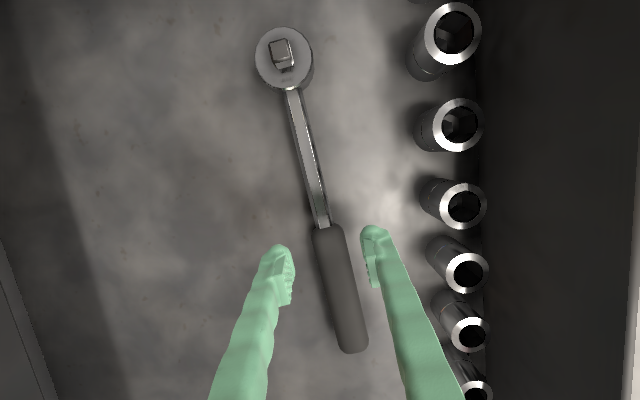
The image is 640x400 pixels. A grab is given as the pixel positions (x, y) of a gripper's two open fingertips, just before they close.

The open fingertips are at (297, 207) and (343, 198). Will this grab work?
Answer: Yes

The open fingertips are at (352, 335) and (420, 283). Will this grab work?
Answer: No

